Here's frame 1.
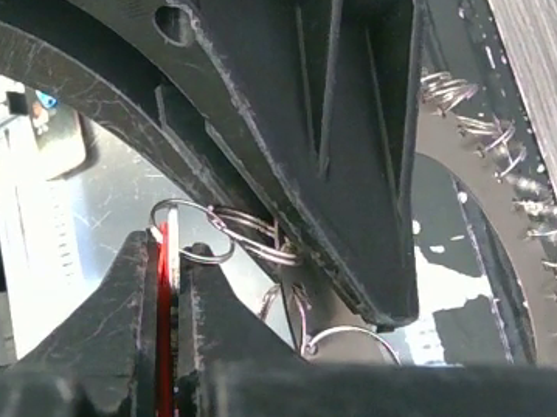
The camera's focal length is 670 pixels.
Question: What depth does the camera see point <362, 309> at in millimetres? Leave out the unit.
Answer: 145

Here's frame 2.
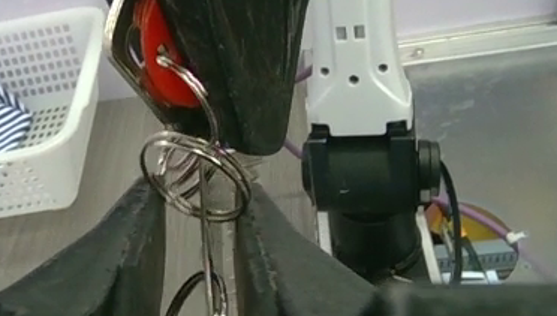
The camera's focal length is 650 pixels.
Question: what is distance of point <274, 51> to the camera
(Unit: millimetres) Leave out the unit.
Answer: 113

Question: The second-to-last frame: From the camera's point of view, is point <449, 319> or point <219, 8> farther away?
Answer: point <449, 319>

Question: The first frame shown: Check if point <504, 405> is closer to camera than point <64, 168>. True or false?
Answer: true

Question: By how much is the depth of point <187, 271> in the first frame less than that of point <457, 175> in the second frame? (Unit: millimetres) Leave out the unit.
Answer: 472

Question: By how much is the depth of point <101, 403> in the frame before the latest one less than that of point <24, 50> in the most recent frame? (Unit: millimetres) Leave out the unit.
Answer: 684

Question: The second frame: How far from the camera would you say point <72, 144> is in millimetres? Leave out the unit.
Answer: 584

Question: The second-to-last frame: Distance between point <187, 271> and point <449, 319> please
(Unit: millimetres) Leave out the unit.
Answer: 440

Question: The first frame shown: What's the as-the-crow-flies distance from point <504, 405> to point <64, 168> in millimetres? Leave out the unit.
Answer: 732

